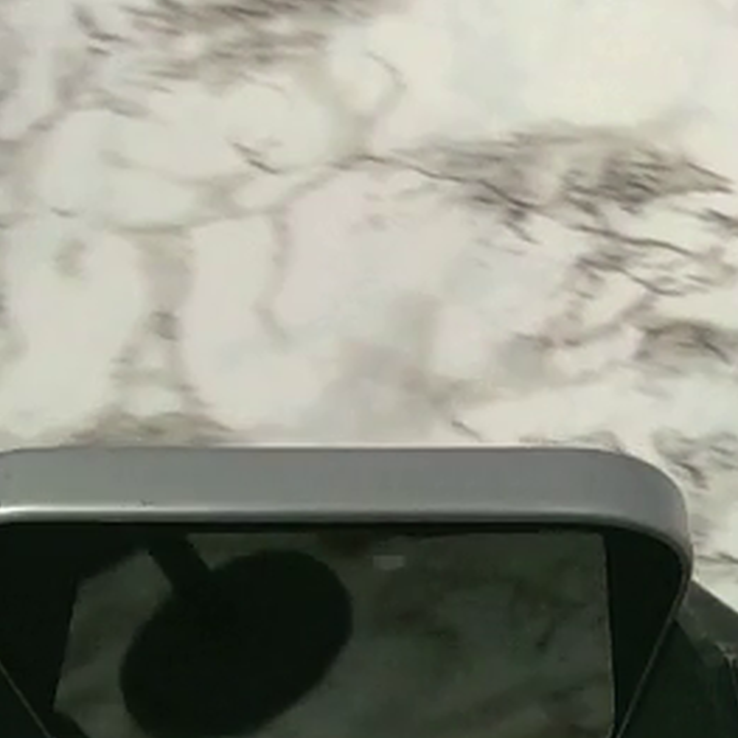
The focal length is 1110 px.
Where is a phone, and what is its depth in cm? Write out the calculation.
Location: (318, 646)
Opposite edges: (11, 684), (637, 688)
Size in pixels = sqrt((637 - 11)**2 + (688 - 684)**2) = 626 px
Actual size ~ 6.9 cm
Depth = focal length * actual size / size in pixels = 1110 * 6.9 / 626 = 12.2 cm
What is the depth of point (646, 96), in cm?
35.5
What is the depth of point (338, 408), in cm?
37.5
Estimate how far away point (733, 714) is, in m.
0.094
